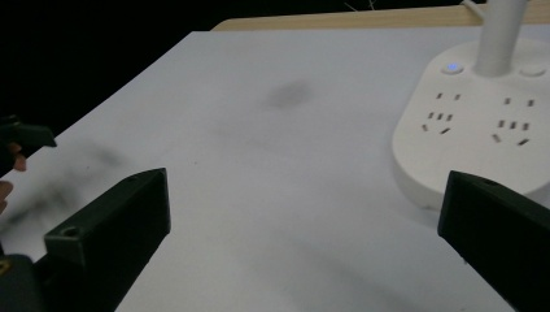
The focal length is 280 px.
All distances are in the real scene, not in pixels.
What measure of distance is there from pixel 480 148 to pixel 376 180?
7.4cm

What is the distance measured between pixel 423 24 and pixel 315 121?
24.0cm

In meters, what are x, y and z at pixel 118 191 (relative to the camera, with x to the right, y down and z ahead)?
(-0.042, 0.010, 0.076)

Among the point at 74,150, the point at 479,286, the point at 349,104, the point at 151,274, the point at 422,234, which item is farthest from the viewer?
the point at 74,150

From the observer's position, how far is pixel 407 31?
358 millimetres

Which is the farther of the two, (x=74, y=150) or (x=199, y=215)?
(x=74, y=150)

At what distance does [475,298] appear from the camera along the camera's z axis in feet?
0.517

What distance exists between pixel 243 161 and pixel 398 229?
16.7 cm

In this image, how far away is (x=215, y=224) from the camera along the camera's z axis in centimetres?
26.1

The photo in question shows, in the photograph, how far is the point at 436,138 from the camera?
0.663 feet

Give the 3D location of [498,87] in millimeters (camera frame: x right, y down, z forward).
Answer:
(170, -51, 212)

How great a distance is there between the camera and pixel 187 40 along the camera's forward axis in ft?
2.113

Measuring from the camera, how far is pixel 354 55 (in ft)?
1.190

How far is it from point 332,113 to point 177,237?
0.201 metres

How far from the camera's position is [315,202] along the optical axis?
0.238m

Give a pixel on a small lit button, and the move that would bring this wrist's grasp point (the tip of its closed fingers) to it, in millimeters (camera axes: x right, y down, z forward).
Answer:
[452, 68], offset (144, -82, 129)

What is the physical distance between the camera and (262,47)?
47.7 centimetres

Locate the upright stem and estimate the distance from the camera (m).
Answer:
(500, 34), 0.198 m
